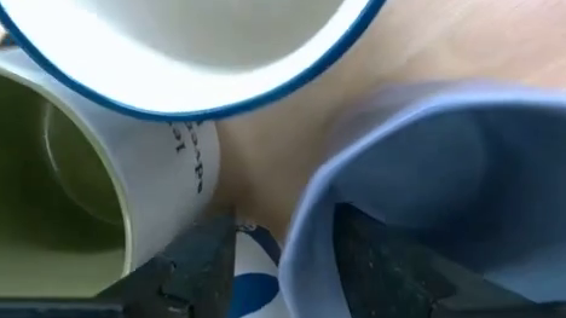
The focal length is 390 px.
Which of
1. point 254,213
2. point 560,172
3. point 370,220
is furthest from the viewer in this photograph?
point 254,213

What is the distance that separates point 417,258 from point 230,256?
4.2 cm

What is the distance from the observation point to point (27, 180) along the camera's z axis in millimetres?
166

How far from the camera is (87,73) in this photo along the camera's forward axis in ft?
0.231

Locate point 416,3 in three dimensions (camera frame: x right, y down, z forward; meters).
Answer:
(0.052, -0.061, 0.155)

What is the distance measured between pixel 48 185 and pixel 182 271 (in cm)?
14.6

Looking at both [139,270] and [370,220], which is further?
[370,220]

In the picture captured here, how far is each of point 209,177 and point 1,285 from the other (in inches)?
3.37

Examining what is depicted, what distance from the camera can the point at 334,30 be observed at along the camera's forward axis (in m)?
0.064

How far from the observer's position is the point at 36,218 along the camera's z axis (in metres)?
0.165

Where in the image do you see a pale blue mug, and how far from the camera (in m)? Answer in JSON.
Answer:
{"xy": [469, 174], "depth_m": 0.162}

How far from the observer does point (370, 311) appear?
84mm

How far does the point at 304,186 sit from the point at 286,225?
23mm

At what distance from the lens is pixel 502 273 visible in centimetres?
13.0

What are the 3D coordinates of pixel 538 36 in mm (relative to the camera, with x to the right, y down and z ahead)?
(97, -47, 154)

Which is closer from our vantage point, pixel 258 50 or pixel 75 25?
pixel 75 25

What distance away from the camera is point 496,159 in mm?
151

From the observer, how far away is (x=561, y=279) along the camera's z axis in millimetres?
113
